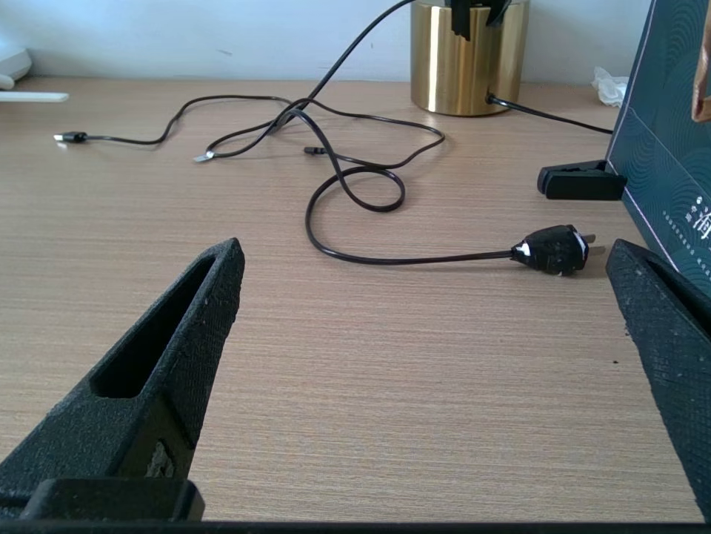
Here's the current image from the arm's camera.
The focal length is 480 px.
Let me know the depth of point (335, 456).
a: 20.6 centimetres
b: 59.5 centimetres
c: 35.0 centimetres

a

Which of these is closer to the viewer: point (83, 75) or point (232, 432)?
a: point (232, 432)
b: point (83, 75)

a

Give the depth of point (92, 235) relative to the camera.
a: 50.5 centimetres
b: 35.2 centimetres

b

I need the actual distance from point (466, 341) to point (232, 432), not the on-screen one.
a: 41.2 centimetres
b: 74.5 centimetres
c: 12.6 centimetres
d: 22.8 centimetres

c

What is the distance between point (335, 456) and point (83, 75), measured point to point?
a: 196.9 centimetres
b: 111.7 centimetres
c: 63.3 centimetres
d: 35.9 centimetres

c

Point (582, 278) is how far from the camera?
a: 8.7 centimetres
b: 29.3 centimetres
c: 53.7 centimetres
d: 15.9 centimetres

b

